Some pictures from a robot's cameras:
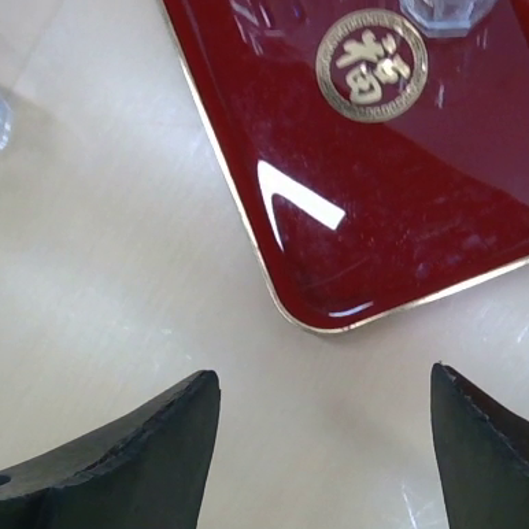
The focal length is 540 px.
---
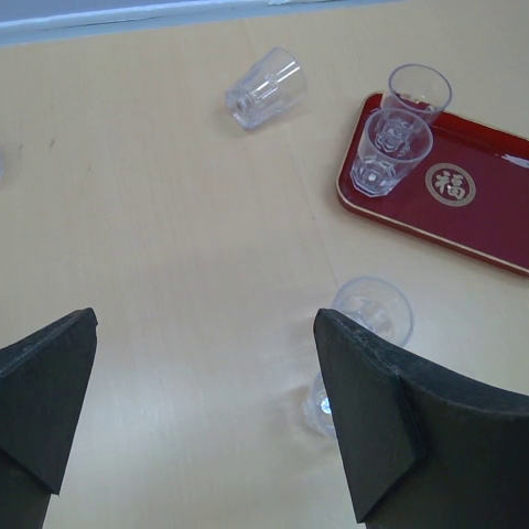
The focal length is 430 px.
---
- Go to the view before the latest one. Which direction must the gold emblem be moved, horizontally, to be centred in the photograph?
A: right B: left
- B
